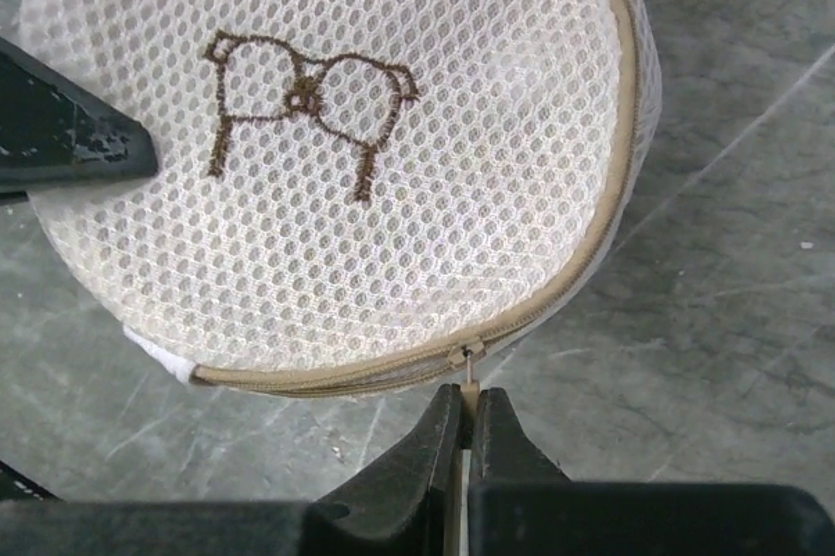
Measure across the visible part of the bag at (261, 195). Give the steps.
True span ≈ 14.7 cm
Edges: (32, 195), (629, 195)
Span in pixels = 629 − 32 = 597 px
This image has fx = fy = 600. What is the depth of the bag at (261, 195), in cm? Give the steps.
Depth = focal length × true span / span in pixels = 600 × 14.7 / 597 = 14.8 cm
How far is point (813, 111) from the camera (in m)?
0.23
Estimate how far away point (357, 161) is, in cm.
14.8
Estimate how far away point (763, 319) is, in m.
0.23
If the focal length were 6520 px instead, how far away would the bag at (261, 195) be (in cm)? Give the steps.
Depth = focal length × true span / span in pixels = 6520 × 14.7 / 597 = 160.5 cm
